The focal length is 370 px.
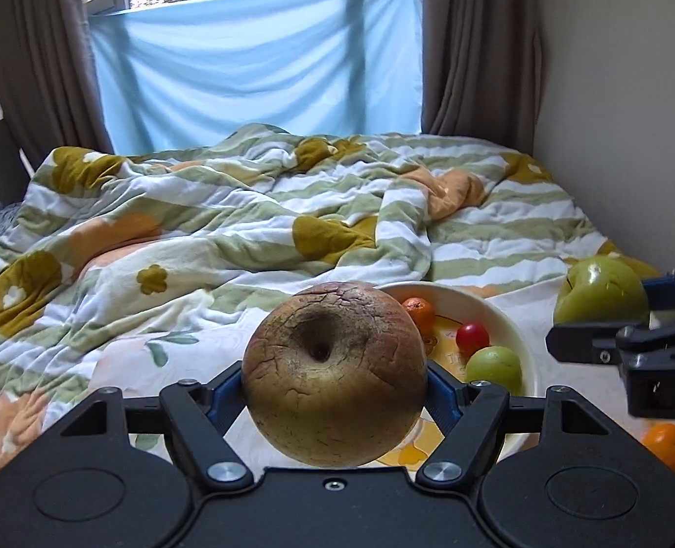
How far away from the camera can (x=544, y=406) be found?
81 millimetres

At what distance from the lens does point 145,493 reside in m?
0.048

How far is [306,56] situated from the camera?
3.921ft

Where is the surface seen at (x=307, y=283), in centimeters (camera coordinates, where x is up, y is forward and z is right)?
(-1.7, 66.2, -5.5)

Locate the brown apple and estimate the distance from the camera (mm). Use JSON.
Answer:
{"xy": [332, 373], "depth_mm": 94}

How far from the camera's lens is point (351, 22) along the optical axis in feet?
3.690

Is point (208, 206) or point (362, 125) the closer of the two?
point (208, 206)

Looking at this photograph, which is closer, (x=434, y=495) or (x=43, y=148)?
(x=434, y=495)

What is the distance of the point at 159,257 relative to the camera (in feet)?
2.186

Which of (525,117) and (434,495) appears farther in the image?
(525,117)

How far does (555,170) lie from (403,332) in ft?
4.245

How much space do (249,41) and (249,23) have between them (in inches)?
2.91

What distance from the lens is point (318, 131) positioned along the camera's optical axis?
54.68 inches

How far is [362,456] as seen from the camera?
9.6 cm

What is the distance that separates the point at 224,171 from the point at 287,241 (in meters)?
0.369

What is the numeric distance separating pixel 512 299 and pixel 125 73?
1510 mm

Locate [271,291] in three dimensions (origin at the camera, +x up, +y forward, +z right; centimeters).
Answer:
(-3.2, 64.6, -11.8)

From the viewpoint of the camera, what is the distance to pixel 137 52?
1066 millimetres
